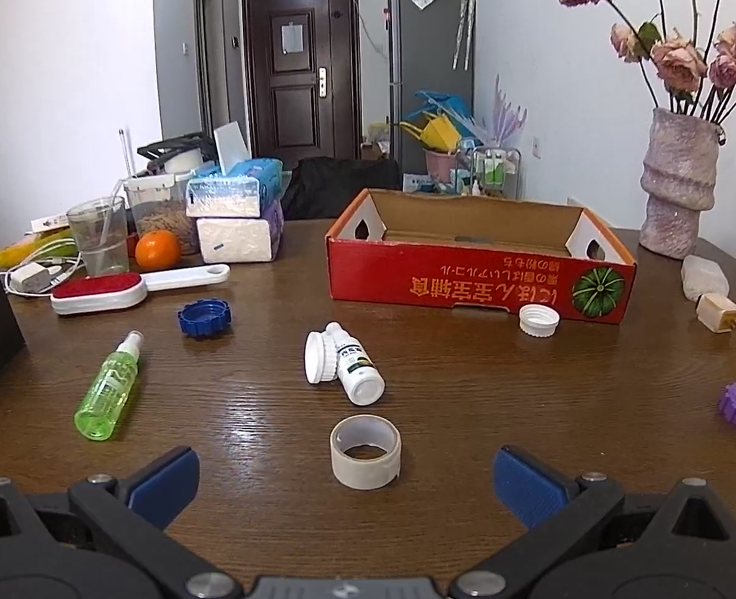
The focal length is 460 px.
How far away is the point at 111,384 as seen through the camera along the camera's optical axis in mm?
325

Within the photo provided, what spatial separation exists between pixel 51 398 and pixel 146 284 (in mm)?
203

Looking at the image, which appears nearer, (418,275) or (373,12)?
(418,275)

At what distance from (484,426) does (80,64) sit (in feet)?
10.371

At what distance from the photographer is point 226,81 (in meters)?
3.874

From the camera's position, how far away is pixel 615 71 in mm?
1193

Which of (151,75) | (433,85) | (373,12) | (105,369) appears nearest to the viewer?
(105,369)

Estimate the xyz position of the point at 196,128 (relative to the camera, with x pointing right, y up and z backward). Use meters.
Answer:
(-1.292, 1.331, -3.203)

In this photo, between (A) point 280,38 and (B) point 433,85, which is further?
(A) point 280,38

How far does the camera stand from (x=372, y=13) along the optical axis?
4124 millimetres

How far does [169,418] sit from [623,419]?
36.5 centimetres

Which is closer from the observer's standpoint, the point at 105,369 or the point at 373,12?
the point at 105,369

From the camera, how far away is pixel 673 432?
0.307m

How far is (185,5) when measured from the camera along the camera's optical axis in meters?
2.699

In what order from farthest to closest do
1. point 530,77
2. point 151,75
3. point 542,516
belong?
point 151,75 → point 530,77 → point 542,516

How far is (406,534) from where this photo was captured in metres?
0.243

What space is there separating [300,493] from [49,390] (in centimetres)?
27.7

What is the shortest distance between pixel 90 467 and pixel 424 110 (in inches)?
114.87

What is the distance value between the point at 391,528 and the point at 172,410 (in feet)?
0.659

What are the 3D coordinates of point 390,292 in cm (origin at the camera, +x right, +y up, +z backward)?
(2.4, 0.7, -49.4)

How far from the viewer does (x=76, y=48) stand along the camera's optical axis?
7.236 feet

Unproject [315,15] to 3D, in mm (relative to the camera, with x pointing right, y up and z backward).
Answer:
(-511, 2957, -4143)

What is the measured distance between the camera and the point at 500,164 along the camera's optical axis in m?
2.056
